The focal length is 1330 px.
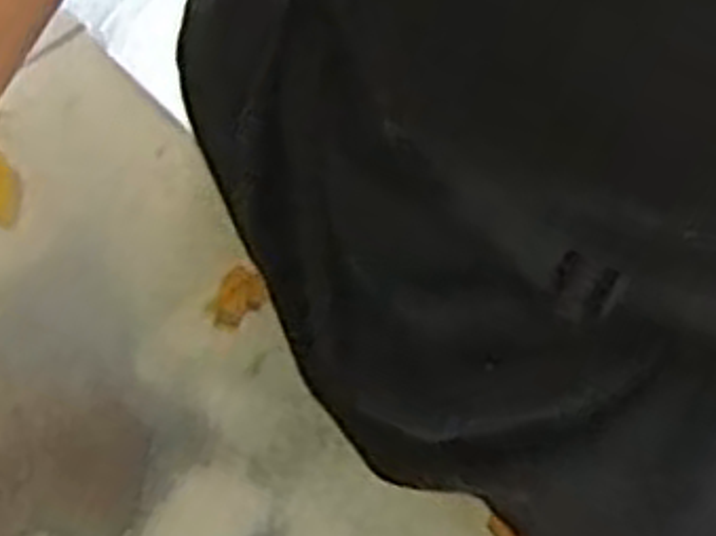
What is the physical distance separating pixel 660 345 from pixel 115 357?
23.2 cm

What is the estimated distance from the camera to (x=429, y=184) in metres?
0.37

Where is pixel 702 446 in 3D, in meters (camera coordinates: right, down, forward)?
(0.095, 0.051, 0.387)

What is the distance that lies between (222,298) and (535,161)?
24.3cm

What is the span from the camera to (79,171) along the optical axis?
0.56 m

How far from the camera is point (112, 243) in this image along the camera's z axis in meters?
0.55

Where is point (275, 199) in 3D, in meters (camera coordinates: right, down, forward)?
(-0.029, -0.023, 0.456)

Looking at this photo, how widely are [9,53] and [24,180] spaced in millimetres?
161

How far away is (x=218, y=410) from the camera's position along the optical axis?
51.3cm

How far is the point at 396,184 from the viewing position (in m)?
0.38

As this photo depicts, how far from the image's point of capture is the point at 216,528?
48.9 cm

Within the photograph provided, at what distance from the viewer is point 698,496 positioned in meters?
0.41

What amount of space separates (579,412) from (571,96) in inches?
5.10

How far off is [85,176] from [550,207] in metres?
0.28

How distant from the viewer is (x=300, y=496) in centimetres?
49.7

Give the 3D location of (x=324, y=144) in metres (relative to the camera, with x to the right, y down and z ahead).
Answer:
(-0.011, -0.037, 0.407)

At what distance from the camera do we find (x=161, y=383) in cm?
51.9
